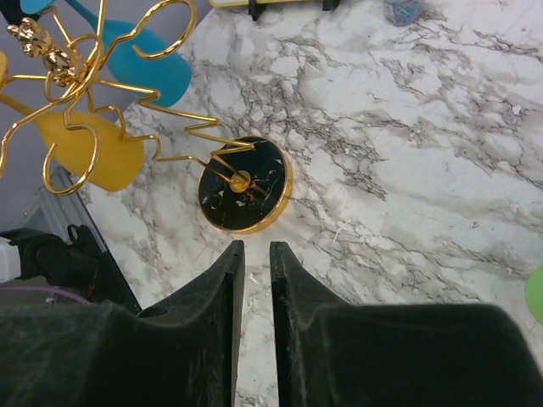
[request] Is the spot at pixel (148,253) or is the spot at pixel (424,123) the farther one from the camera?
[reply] The spot at pixel (148,253) is further away.
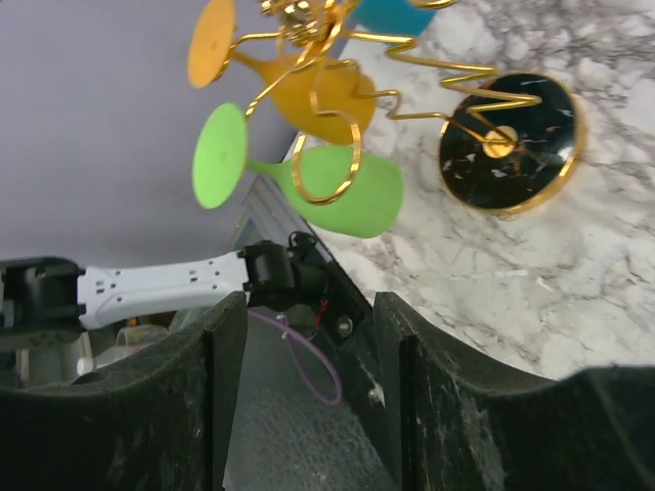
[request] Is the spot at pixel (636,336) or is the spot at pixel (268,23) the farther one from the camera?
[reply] The spot at pixel (268,23) is further away.
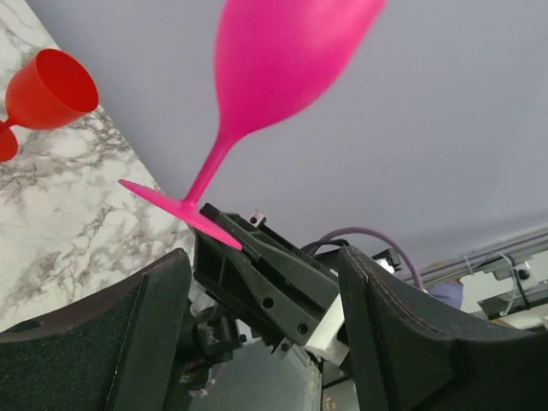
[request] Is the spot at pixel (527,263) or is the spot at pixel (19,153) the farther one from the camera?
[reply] The spot at pixel (527,263) is further away.
